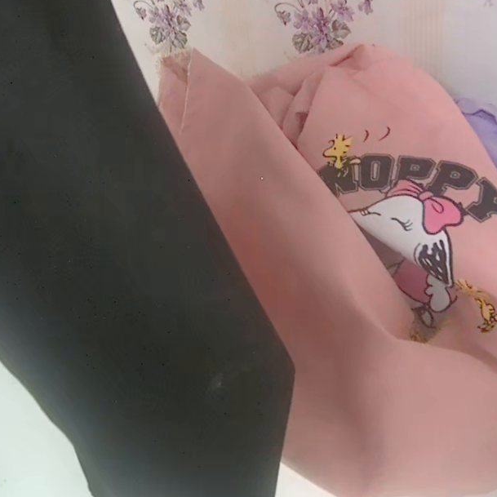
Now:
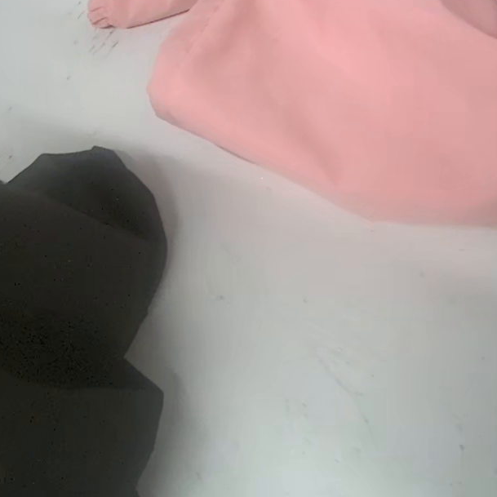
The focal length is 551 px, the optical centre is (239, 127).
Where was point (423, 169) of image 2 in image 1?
[328, 466]
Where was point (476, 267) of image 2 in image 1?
out of view
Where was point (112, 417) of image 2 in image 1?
out of view
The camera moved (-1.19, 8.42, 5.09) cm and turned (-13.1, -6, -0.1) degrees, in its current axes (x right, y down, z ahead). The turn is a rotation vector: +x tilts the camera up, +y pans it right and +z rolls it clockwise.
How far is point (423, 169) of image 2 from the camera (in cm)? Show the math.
Same point in image 1: (328, 466)
Lens distortion: small, but non-square pixels can throw off triangulation
Depth ≈ 28.4 cm
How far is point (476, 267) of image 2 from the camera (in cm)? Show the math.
Same point in image 1: out of view, so can't triangulate
Depth ≈ 30.5 cm
